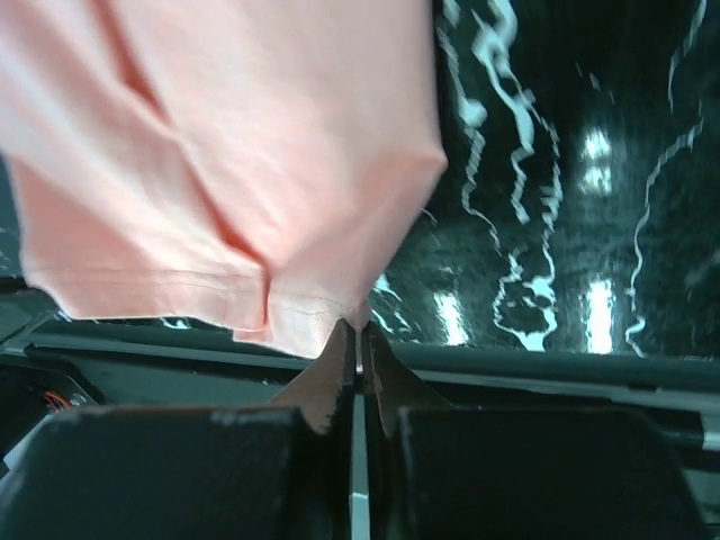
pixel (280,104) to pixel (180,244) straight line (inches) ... 4
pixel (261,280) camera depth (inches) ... 8
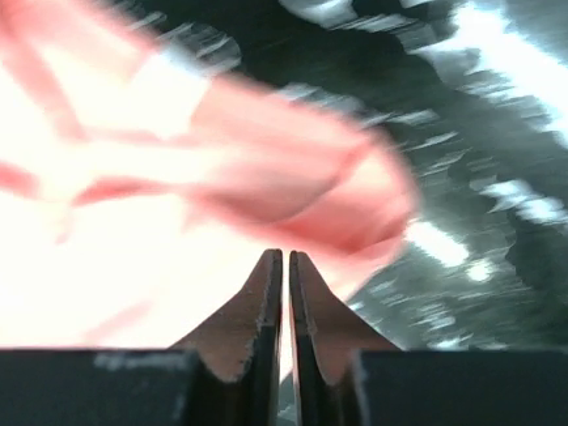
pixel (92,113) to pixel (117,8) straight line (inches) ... 2
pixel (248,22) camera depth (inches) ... 8
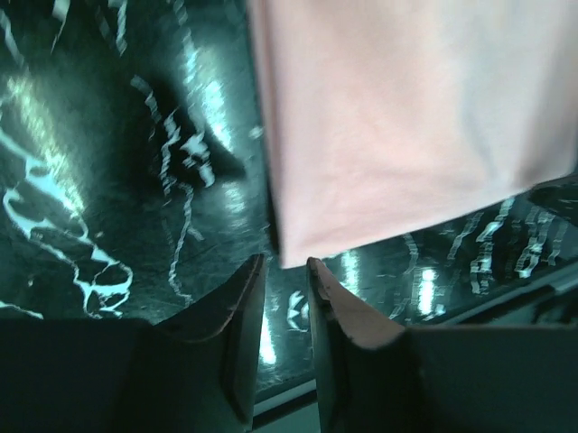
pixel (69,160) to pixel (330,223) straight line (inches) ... 6
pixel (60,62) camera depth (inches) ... 5
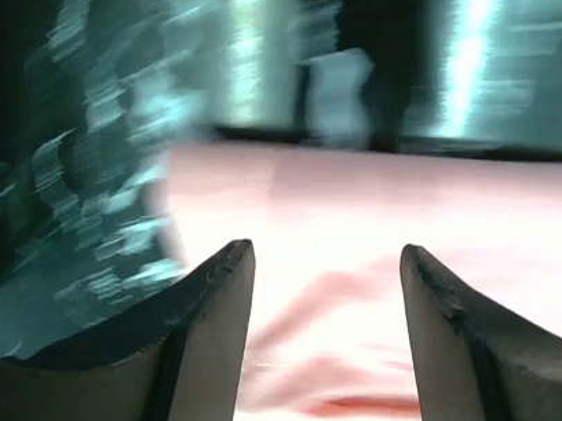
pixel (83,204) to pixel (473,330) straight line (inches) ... 6
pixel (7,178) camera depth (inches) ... 8
